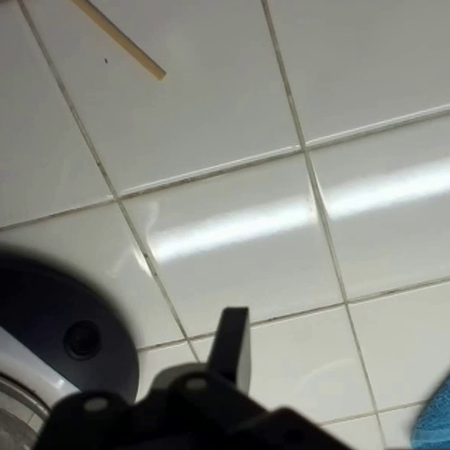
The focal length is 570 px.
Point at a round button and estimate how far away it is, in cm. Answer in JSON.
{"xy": [82, 340], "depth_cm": 34.7}
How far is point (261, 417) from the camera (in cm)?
9.7
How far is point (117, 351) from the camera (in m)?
0.36
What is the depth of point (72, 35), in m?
0.28
